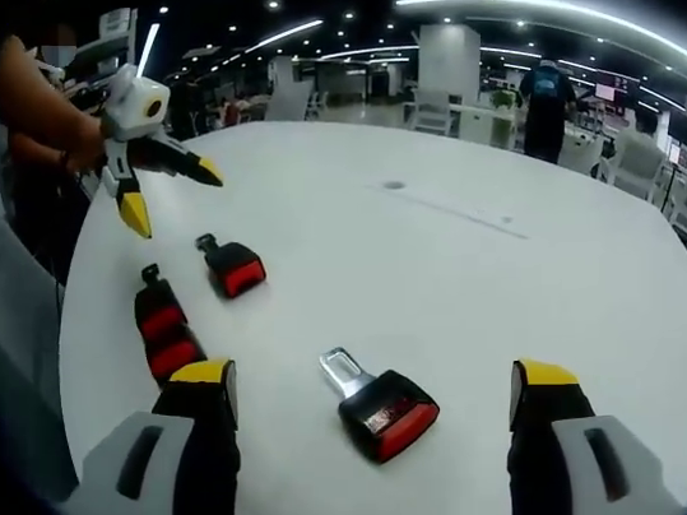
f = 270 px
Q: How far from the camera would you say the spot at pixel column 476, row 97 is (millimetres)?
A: Approximately 3082 mm.
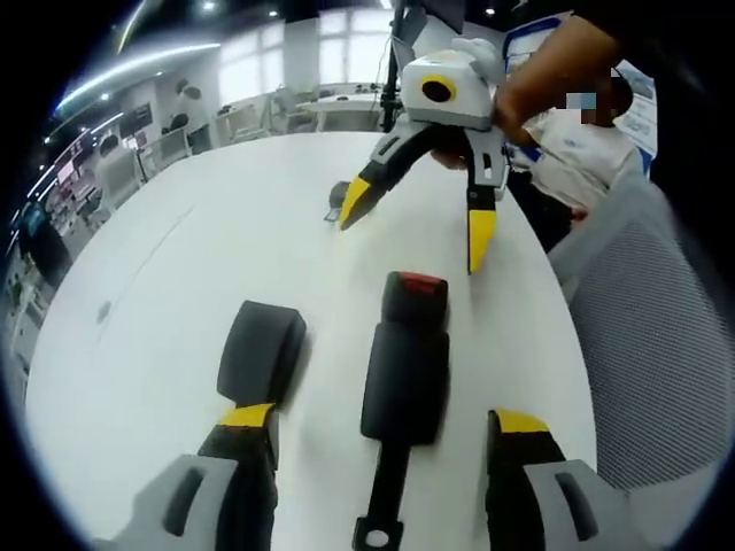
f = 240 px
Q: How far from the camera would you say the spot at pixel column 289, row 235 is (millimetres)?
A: Approximately 260 mm.
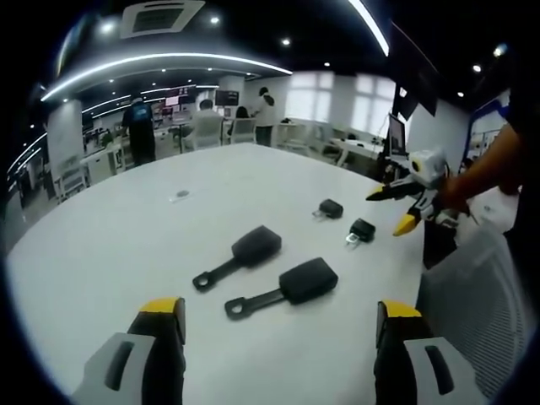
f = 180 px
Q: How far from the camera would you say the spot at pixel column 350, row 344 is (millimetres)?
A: Approximately 171 mm.
